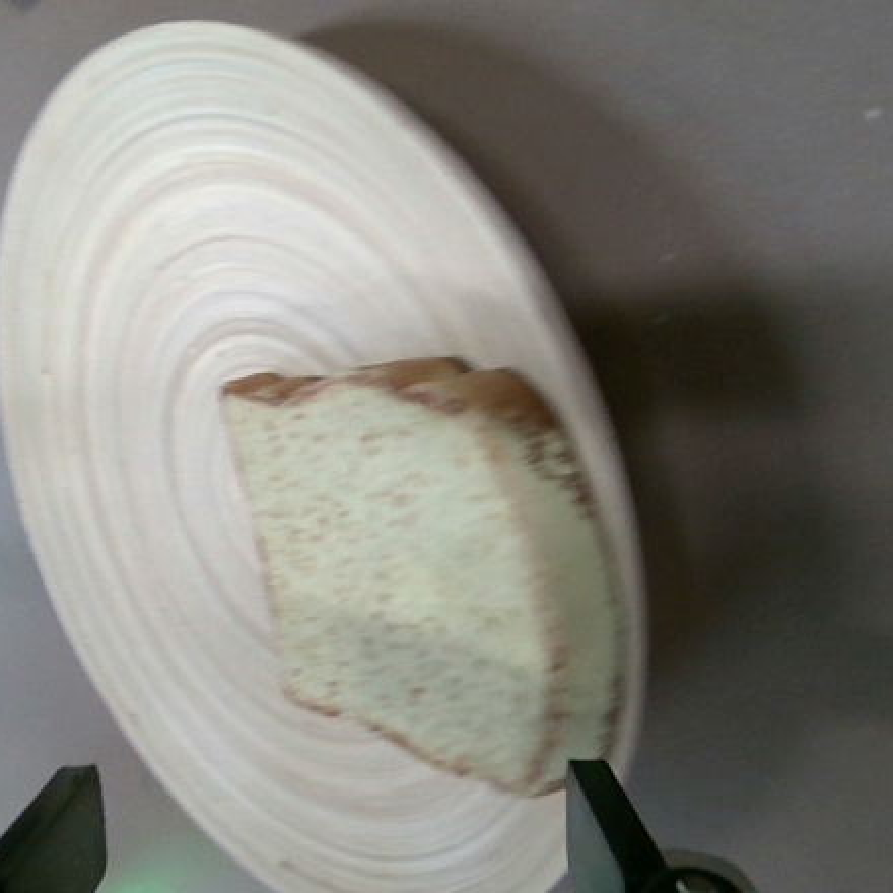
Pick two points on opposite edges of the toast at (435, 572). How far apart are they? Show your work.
Actual size: about 10.8 cm
Opposite edges: (388, 363), (484, 782)
Apparent size = sqrt((484 - 388)^2 + (782 - 363)^2) = 430 px
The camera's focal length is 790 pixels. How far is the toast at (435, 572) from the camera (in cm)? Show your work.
Depth = focal length * actual size / apparent size = 790 * 10.8 / 430 = 19.8 cm
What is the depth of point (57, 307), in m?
0.310
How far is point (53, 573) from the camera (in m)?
0.362
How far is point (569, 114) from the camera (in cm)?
18.9
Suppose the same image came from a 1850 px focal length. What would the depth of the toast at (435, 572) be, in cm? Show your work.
Depth = focal length * actual size / apparent size = 1850 * 10.8 / 430 = 46.5 cm
